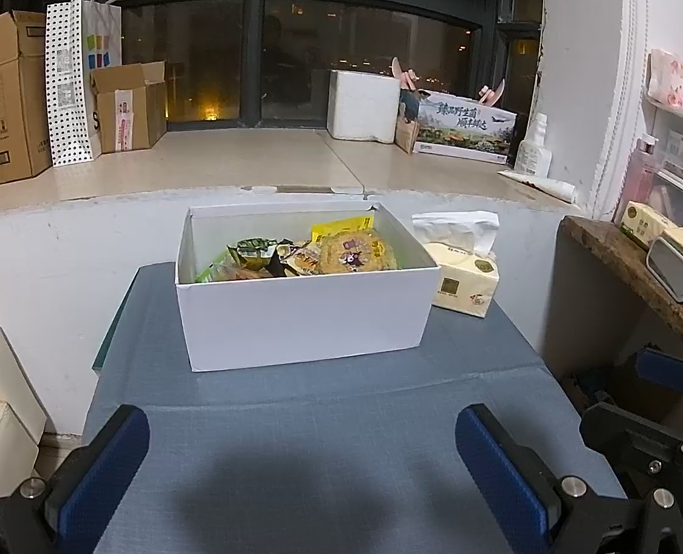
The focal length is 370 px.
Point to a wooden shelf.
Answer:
(640,273)

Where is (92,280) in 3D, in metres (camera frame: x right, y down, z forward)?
(-0.445, 0.001, 0.565)

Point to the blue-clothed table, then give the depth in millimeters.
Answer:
(312, 456), 326 millimeters

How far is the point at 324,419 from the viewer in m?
0.365

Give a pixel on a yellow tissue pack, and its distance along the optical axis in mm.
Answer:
(467, 273), 517 mm

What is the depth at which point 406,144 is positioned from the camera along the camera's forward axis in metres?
0.879

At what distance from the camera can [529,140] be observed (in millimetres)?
842

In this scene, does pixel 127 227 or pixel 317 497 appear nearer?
pixel 317 497

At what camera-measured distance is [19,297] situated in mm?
536

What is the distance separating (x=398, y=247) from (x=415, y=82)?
0.720 m

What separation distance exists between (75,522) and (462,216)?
53.8 centimetres

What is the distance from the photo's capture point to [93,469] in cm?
6.6

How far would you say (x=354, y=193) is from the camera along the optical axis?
606 mm

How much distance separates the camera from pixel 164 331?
17.47 inches

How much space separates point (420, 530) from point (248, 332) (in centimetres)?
26.3

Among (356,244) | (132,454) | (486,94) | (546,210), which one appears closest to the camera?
(132,454)

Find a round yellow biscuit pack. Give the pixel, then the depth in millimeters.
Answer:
[358, 252], 441 millimeters

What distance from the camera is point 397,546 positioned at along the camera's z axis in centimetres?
25.4

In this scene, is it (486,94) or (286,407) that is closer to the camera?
(286,407)

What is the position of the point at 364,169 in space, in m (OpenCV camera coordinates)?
(0.047, -0.207, 0.702)

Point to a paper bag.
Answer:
(84, 73)

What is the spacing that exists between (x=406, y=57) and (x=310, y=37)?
299 mm

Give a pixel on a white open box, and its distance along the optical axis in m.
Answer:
[306,313], 0.391 m
